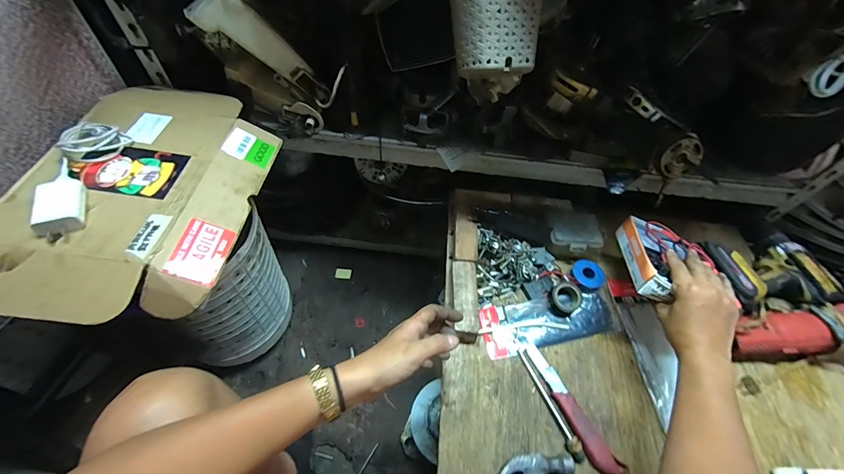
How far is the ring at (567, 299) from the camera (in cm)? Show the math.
Edges: (565, 280), (565, 317)
True size ~ 6.0 cm
Size in the image = 317 - 280 = 37 px
Focal length ~ 360 px
Distance from the camera = focal length * true size / size in the image = 360 * 6.0 / 37 = 58.4 cm
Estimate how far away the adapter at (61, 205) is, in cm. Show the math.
Edges: (54, 180), (54, 241)
True size ~ 6.9 cm
Size in the image = 241 - 180 = 61 px
Distance from the camera = focal length * true size / size in the image = 360 * 6.9 / 61 = 40.7 cm
